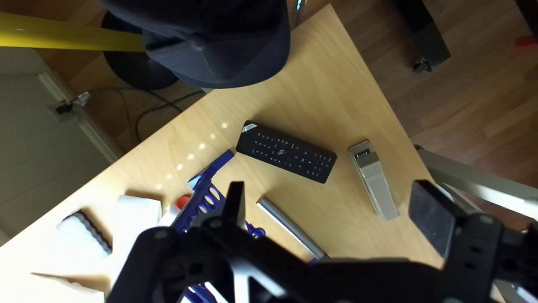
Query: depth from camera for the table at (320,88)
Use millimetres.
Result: 489mm
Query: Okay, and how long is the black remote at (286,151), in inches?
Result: 6.2in
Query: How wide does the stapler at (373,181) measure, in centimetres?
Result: 3.3cm
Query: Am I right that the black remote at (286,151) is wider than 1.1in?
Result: Yes
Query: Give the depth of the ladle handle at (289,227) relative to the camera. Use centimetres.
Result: 54.8cm
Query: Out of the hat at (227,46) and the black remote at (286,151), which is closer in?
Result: The hat
